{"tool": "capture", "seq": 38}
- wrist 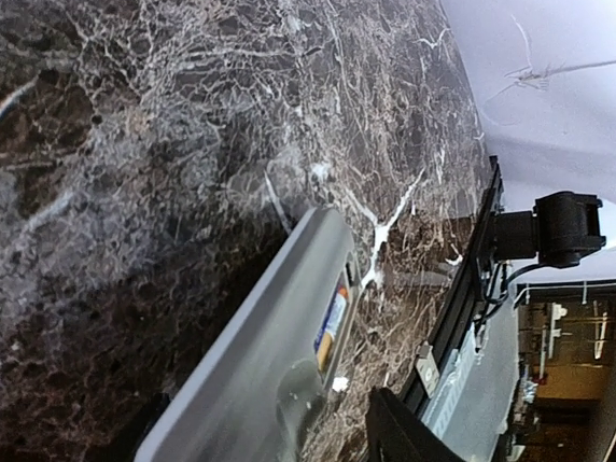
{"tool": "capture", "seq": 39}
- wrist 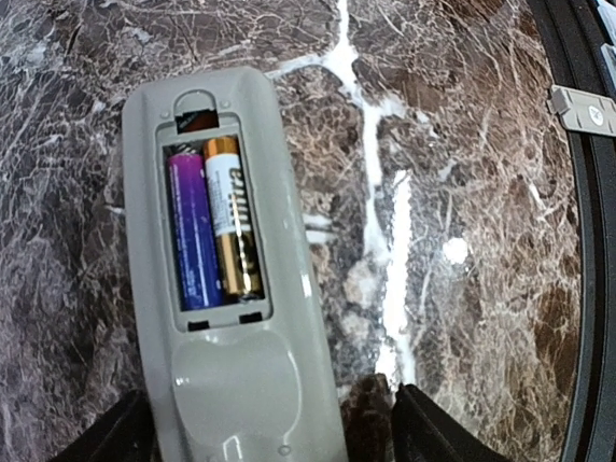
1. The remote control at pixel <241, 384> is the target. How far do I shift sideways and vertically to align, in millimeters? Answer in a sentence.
Centering the claw on the remote control at pixel <241, 384> means moving it 8 mm to the left and 16 mm up.
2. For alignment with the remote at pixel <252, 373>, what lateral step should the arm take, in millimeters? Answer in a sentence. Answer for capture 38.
Compared with the fingertips, the remote at pixel <252, 373> sits off to the side by 5 mm to the left.
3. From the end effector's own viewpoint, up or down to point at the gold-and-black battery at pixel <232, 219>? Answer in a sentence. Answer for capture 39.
In image space, the end effector points at the gold-and-black battery at pixel <232, 219> after moving up.
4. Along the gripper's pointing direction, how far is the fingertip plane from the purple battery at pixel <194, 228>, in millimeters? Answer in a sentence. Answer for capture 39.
Projected onto the approach axis, the distance from the fingertips to the purple battery at pixel <194, 228> comes to 20 mm.
